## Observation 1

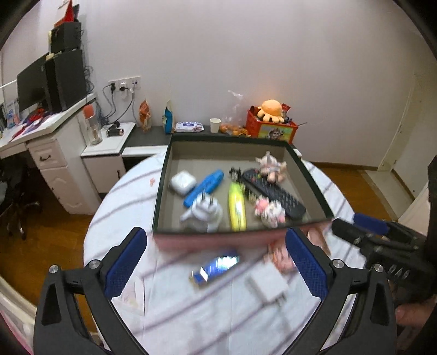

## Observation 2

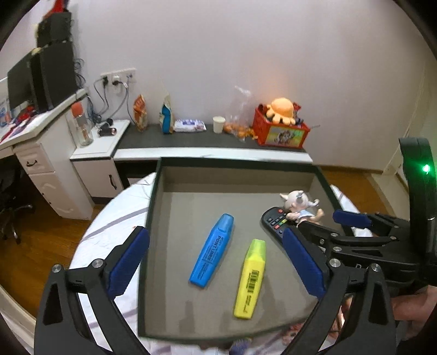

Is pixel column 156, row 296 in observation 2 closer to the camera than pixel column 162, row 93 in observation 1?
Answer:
Yes
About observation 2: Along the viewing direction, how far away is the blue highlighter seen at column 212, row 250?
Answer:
Approximately 19.1 cm
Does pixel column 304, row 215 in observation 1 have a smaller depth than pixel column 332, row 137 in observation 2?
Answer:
Yes
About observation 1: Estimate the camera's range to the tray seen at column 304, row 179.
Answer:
Approximately 31.4 cm
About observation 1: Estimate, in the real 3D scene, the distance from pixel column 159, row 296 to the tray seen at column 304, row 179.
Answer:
Approximately 33.2 cm
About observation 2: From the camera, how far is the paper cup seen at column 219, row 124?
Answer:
Approximately 98.1 cm
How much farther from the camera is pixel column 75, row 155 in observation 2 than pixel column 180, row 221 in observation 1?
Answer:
46.0 cm
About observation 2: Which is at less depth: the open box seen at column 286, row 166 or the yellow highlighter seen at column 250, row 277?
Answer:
The yellow highlighter
